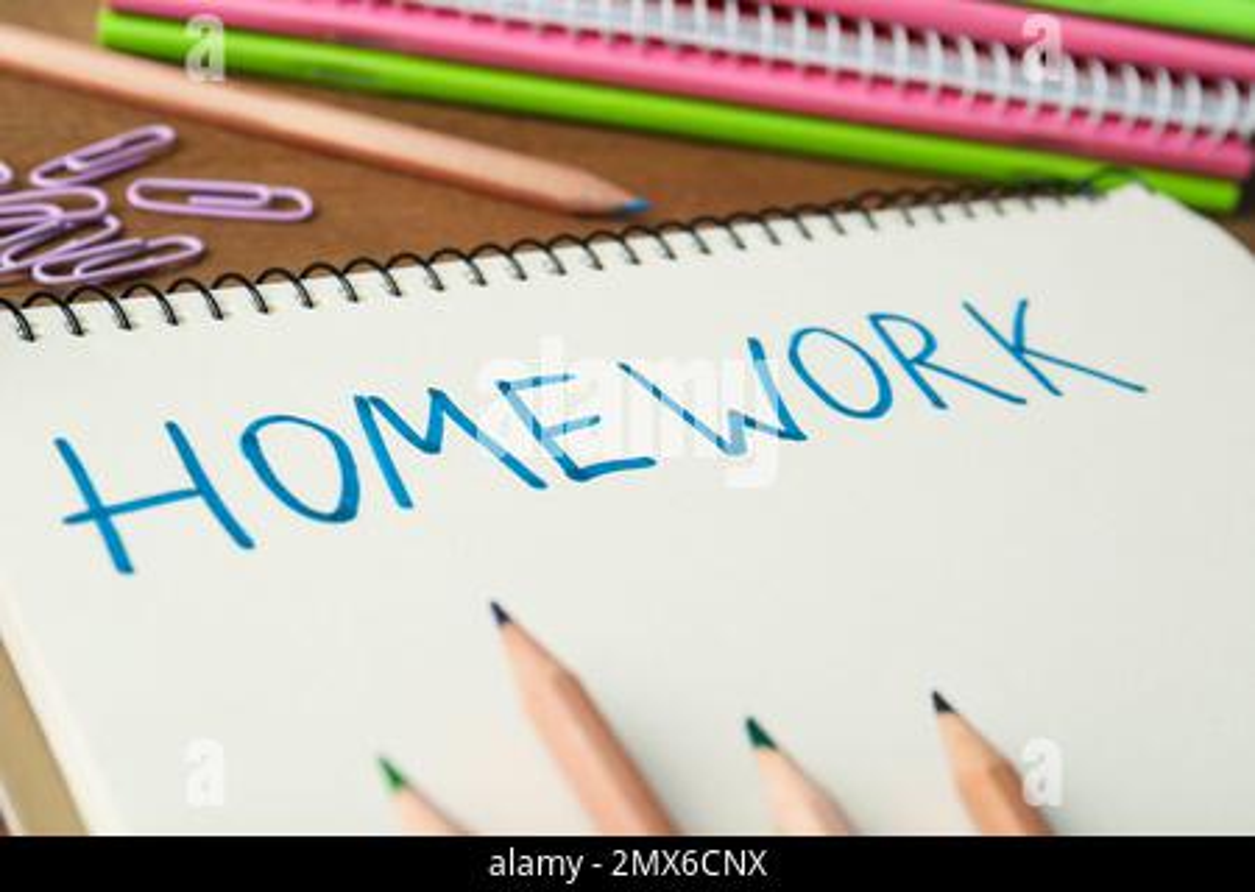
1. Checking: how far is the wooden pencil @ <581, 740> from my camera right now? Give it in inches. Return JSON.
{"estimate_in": 11}
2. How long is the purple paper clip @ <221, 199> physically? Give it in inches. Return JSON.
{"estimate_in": 1}
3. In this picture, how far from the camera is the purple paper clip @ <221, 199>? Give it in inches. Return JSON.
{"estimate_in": 15}
